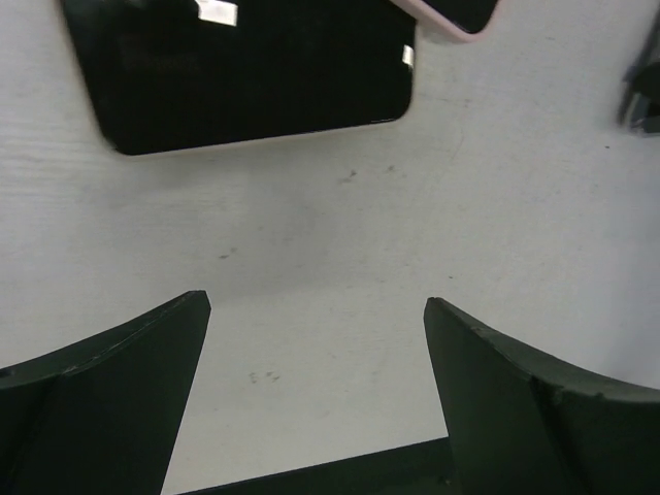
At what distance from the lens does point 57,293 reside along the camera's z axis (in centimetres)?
19.9

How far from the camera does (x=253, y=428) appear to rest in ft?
0.98

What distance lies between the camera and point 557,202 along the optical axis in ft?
0.97

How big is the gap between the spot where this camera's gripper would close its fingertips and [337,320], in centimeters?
12.9

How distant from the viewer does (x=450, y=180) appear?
24.9 centimetres

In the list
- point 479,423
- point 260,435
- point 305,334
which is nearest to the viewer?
point 479,423

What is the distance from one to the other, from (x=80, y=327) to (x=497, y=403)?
211 millimetres

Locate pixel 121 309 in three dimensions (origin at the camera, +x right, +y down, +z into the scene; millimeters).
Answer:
(-111, 31, 216)

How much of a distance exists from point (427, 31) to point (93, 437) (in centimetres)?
21.1

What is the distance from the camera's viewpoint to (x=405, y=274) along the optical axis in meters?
0.28

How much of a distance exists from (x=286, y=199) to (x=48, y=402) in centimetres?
16.2

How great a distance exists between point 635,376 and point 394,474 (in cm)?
34.9

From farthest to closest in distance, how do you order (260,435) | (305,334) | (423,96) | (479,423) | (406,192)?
(260,435)
(305,334)
(406,192)
(423,96)
(479,423)

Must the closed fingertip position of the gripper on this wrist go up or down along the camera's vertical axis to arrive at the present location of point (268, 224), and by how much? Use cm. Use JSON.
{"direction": "up", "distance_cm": 3.2}

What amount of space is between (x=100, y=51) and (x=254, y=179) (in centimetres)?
8.3

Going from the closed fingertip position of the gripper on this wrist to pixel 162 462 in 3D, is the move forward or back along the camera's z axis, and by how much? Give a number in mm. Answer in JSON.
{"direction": "back", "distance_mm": 38}

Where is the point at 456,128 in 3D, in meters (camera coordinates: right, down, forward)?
(0.074, -0.071, 0.232)

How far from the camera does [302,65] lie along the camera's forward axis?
0.583 ft

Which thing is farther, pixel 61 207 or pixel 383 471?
pixel 383 471

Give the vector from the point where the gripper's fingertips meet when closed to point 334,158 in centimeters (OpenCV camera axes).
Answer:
(0.9, -6.7, 6.5)

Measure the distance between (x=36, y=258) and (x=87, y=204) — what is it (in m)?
0.04

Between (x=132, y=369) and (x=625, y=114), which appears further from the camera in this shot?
(x=625, y=114)

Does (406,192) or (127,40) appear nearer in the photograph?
(127,40)

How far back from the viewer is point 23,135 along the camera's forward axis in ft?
0.53

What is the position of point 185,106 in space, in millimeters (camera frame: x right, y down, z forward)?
(-61, -62, 171)

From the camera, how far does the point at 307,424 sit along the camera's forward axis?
1.052 feet

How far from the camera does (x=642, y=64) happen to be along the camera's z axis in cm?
25.7
